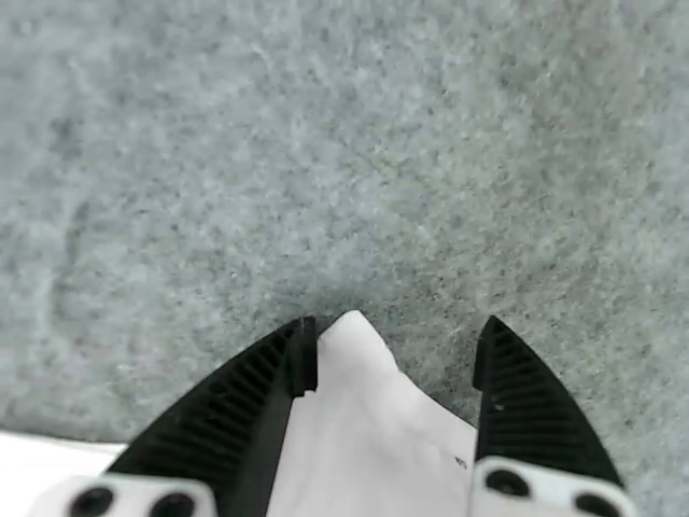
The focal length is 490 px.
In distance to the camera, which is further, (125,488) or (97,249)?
(97,249)

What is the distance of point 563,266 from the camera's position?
0.435ft

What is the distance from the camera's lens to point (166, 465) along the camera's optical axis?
80 millimetres

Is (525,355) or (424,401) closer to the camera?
(525,355)

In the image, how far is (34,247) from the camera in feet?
0.35

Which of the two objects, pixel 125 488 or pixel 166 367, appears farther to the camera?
pixel 166 367

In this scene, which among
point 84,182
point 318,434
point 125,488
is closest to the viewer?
point 125,488

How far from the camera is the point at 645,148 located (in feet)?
0.41

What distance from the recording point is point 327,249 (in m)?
0.12

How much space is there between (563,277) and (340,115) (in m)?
0.07

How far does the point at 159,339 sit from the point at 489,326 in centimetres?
8.1

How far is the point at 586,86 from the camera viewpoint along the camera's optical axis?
118 millimetres

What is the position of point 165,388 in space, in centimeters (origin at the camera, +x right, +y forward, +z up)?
(-4.1, 12.1, -3.3)

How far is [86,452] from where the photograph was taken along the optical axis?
12.0 cm

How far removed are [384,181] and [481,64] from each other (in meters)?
0.03

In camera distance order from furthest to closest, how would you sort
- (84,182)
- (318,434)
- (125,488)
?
(318,434), (84,182), (125,488)

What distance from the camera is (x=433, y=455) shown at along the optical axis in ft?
0.45

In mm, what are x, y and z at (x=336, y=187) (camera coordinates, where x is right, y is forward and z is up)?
(1, 114, 15)

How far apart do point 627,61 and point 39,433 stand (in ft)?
0.55

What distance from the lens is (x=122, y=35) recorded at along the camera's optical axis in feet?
0.33

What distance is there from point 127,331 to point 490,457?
0.08 m

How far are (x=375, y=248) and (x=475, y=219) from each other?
0.087 ft

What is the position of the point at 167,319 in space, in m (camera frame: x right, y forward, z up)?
(-0.039, 0.116, -0.016)
